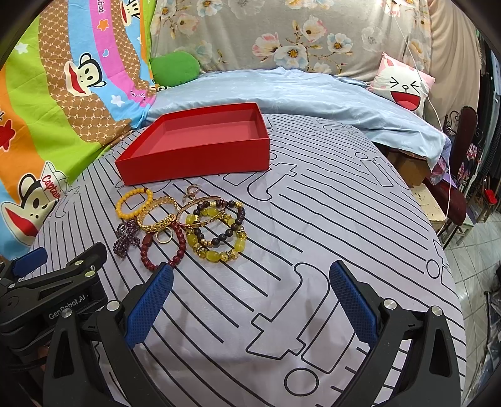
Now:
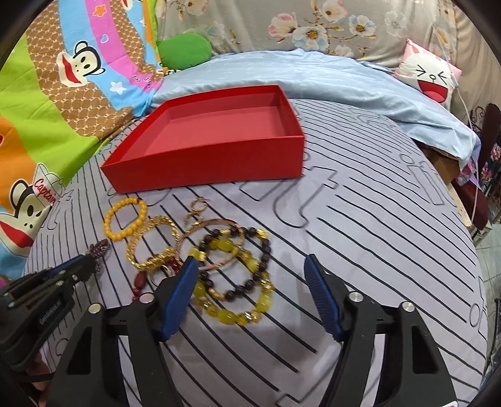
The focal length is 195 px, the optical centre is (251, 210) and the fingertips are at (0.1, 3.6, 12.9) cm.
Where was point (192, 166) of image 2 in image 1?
[188, 162]
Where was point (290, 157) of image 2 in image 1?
[259, 155]
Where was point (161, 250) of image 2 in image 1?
[164, 219]
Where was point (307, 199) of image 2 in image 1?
[272, 183]
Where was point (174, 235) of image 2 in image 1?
[175, 209]
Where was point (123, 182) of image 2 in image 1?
[132, 176]
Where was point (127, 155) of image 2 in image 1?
[136, 154]
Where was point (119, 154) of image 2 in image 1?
[128, 153]
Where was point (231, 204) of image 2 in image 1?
[217, 188]
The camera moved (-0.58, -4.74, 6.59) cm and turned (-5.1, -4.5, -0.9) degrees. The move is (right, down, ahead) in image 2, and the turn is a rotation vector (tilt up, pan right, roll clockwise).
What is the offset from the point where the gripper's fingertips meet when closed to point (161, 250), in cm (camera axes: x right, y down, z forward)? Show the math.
Same point in image 1: (164, 219)
Lens distortion: small
With the camera's turn undone = (164, 219) rotated by (5.1, 4.5, 0.9) degrees = (182, 200)
Parallax in y = 200 - 250 = -50 px
Pixels from centre = 200 - 210 = -10 px
Depth = (focal length * move down - pixels from centre * move ahead) / parallax = (195 * (-4.74) - (-10) * 6.59) / (-50) = (-924.3 - (-65.9)) / (-50) = -858.4 / (-50) = 17.2 cm
Right of the camera ~ -8.8 cm
Down from the camera ~ 3.8 cm
Offset = (right, down, depth) - fingertips = (-8.8, 3.8, 17.2) - (0.1, 3.6, 12.9) = (-8.9, 0.2, 4.3) cm
Would the fingertips close on that exact spot? no
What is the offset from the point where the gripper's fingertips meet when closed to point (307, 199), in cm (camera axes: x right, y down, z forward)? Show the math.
Same point in image 1: (272, 183)
Lens distortion: small
With the camera's turn undone = (272, 183) rotated by (5.1, 4.5, 0.9) degrees = (289, 165)
Parallax in y = 165 - 199 = -34 px
Pixels from centre = 165 - 210 = -45 px
Depth = (focal length * move down - pixels from centre * move ahead) / parallax = (195 * (-4.74) - (-45) * 6.59) / (-34) = (-924.3 - (-296.55)) / (-34) = -627.75 / (-34) = 18.5 cm
Right of the camera = (x - centre x) * depth / focal length = (307 - 251) * 18.5 / 195 = 5.3 cm
Down from the camera = (y - centre y) * depth / focal length = (199 - 210) * 18.5 / 195 = -1.0 cm
Offset = (right, down, depth) - fingertips = (5.3, -1.0, 18.5) - (0.1, 3.6, 12.9) = (5.2, -4.6, 5.6) cm
Would the fingertips close on that exact spot? no
